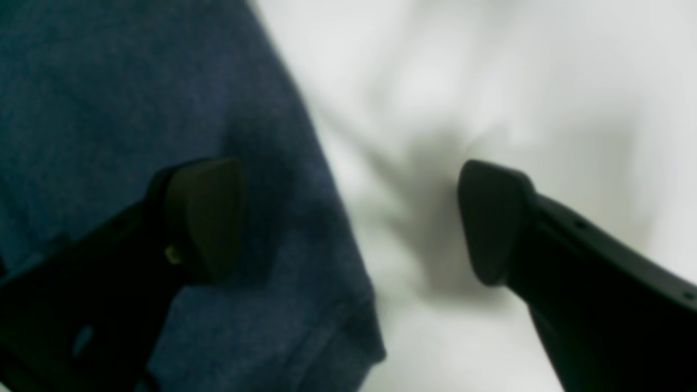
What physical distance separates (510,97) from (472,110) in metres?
0.015

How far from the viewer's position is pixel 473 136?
4.69 inches

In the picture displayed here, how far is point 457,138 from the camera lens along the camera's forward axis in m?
0.120

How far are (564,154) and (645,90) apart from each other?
37 mm

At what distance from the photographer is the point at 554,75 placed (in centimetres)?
11.4

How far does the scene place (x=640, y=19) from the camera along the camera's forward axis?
0.110 metres

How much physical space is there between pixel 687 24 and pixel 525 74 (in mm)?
61

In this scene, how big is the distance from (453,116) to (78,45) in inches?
5.37

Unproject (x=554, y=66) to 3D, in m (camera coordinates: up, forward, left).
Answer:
(0.050, 0.114, -0.079)

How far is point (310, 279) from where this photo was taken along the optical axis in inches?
4.16

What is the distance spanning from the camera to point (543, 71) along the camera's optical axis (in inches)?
4.50

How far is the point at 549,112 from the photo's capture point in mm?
116

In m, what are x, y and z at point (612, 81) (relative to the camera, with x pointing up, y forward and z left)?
(0.044, 0.112, -0.100)

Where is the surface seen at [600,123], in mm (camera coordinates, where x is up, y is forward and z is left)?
(28, 114, -97)

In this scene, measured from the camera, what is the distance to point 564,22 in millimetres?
112

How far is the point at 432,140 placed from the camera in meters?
0.121
